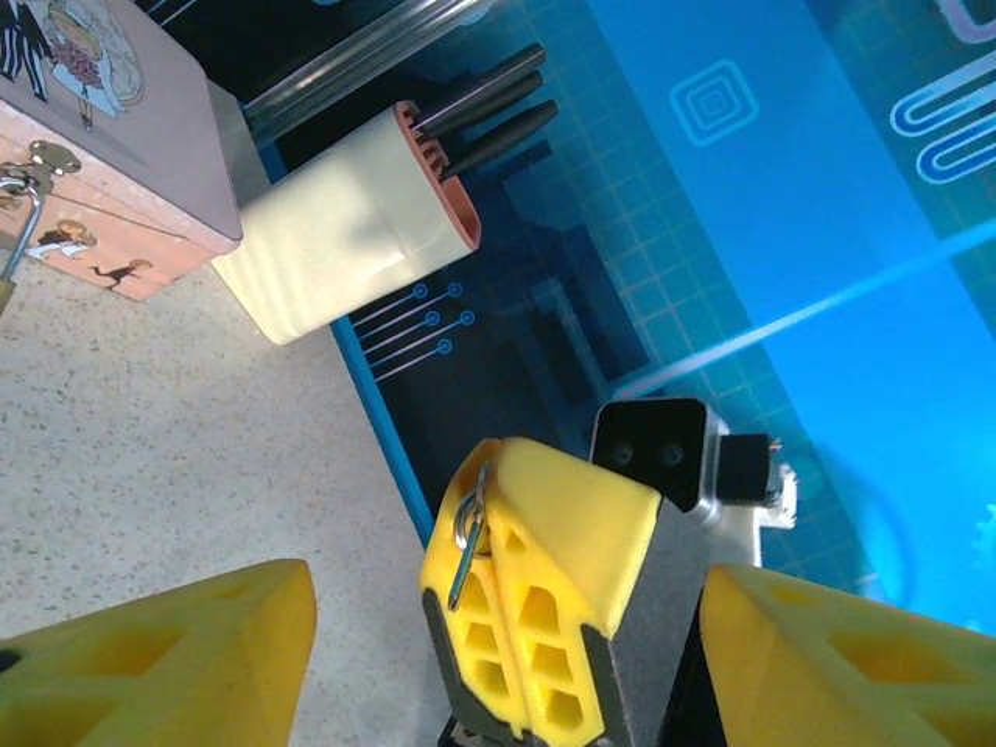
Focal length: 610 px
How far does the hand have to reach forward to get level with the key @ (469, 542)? Approximately 2.4 cm.
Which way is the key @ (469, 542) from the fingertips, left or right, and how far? 0.7 cm to the left.
